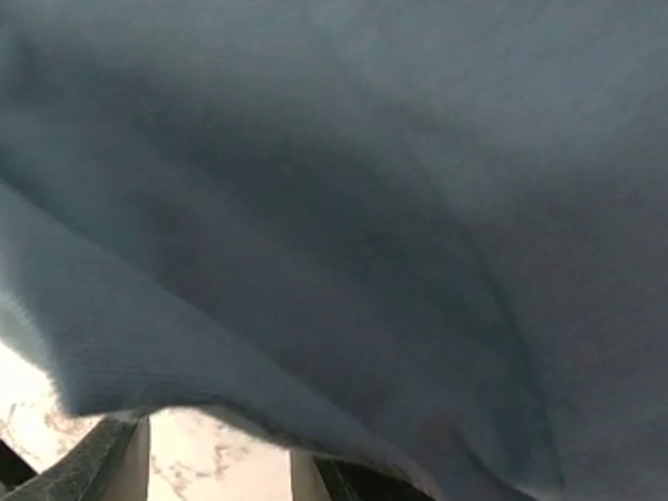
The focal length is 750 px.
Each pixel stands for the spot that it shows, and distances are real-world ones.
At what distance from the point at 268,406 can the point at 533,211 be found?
43 mm

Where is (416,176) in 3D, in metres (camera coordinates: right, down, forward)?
(0.011, -0.010, 0.105)

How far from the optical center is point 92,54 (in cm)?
11.9

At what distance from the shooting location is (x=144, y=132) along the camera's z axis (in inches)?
4.85

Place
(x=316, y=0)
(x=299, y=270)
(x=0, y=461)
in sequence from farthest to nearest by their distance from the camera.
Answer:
(x=0, y=461) → (x=299, y=270) → (x=316, y=0)

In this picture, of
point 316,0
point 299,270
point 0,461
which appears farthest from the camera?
point 0,461

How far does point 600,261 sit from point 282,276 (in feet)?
0.163

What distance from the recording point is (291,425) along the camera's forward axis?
10.8 cm

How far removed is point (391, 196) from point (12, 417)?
0.179 m

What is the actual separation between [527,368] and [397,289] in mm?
22

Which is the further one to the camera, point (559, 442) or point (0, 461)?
point (0, 461)

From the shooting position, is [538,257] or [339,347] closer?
[538,257]

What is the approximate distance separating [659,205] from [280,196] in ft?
0.172

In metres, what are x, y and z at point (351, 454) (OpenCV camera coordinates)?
(0.003, 0.030, 0.110)

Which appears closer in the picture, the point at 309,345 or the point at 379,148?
the point at 379,148

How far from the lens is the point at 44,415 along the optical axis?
0.219 meters

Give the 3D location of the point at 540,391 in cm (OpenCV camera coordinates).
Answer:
(3.0, 2.1, 11.4)

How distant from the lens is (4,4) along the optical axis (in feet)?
0.394

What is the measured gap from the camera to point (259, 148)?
0.114 metres

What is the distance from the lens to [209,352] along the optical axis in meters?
0.096

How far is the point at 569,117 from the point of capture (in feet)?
0.299

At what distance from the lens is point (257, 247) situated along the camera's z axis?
12.6 centimetres

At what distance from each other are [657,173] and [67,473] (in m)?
0.083
